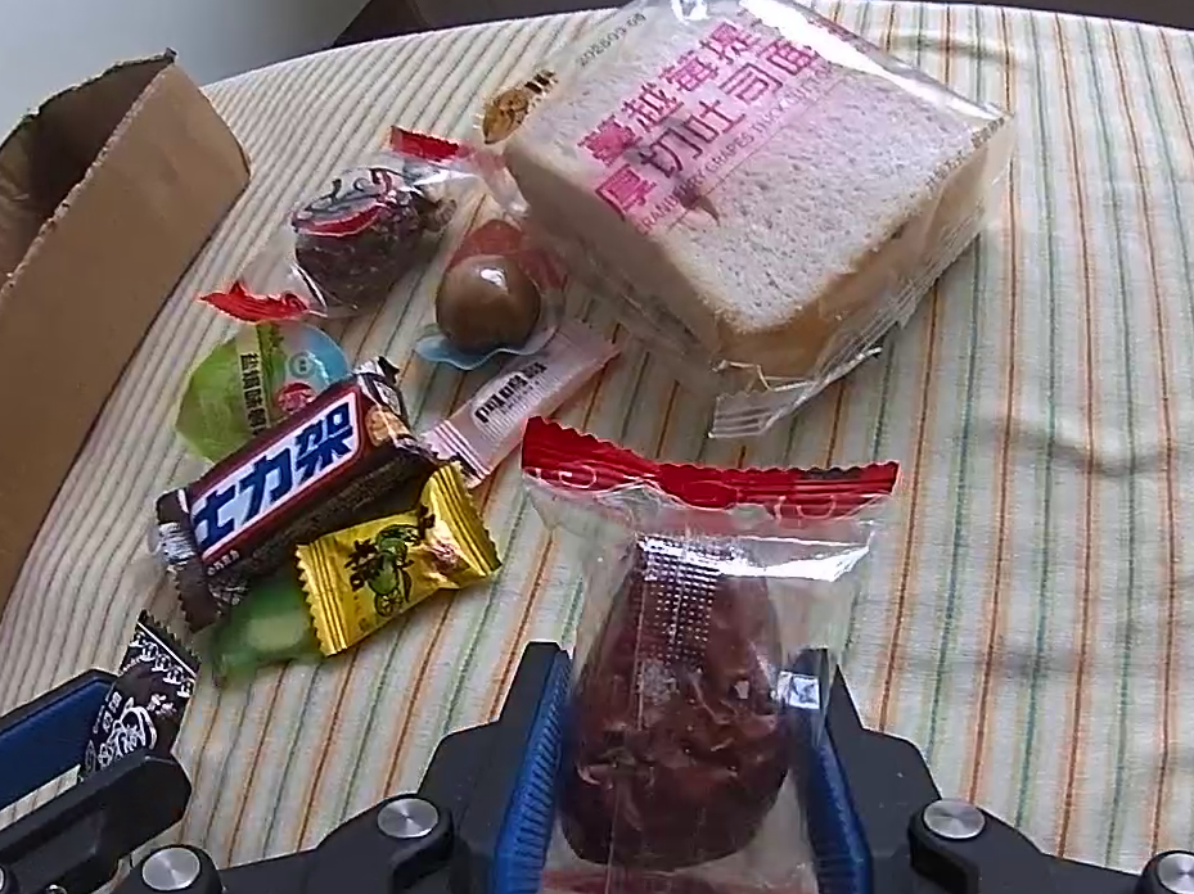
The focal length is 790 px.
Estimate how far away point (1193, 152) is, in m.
0.18
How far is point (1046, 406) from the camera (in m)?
0.16
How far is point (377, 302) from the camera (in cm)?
21.6
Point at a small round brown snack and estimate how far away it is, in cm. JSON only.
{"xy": [489, 303], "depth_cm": 18.8}
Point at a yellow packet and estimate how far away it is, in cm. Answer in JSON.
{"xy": [360, 576], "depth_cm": 16.8}
